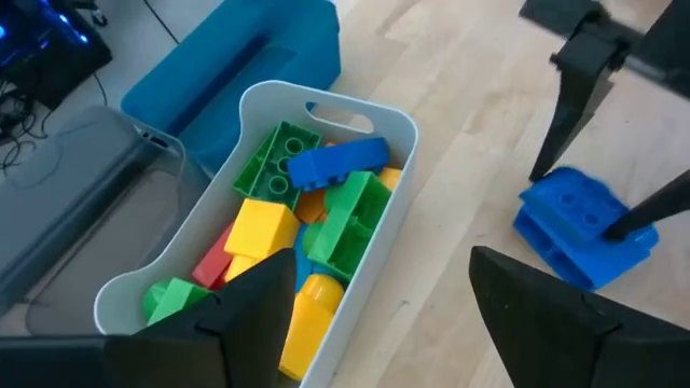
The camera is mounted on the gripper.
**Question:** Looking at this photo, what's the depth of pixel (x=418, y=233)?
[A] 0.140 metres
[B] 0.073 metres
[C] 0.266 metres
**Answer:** C

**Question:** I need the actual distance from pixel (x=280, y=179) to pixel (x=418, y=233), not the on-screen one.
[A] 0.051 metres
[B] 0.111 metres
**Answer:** B

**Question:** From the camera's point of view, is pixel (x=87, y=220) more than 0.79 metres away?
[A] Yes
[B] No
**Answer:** B

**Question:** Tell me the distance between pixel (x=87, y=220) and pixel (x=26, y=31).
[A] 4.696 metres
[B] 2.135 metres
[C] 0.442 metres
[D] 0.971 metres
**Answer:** B

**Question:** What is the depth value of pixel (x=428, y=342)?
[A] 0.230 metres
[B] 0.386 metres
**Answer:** A

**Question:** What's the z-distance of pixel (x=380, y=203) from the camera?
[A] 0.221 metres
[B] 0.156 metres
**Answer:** A

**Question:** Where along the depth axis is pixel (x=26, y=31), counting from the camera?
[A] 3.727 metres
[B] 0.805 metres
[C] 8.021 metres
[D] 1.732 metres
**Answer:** D

